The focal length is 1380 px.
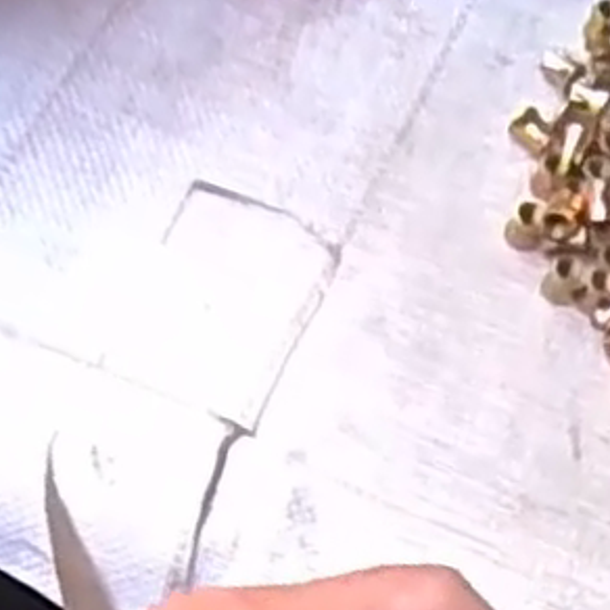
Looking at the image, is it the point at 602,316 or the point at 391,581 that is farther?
the point at 602,316

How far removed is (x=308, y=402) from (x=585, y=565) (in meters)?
0.08

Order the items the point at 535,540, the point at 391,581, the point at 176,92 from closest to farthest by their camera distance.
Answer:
the point at 391,581 → the point at 535,540 → the point at 176,92

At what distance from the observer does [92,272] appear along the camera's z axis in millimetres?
353

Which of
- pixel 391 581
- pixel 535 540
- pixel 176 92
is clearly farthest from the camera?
pixel 176 92

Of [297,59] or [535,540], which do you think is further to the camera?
[297,59]

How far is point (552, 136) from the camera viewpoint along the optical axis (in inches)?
14.60

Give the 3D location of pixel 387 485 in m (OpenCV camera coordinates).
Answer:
(0.020, 0.043, 0.329)

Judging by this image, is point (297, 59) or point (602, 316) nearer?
point (602, 316)

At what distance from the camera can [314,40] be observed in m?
0.39

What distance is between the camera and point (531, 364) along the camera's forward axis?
34.6 centimetres

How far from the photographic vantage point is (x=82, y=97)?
0.37 metres

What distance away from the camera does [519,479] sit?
333mm

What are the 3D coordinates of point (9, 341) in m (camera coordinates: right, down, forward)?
(-0.072, 0.009, 0.341)

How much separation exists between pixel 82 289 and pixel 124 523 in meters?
0.06

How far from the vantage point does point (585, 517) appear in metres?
0.33

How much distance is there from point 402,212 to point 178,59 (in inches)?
2.96

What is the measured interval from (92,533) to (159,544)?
0.055 ft

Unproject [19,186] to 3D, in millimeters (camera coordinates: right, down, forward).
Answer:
(-73, -30, 362)

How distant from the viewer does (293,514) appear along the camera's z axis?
31.8cm

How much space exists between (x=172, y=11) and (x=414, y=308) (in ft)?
0.36

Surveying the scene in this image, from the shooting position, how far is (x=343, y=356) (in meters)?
0.34

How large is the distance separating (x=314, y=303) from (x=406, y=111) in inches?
2.53
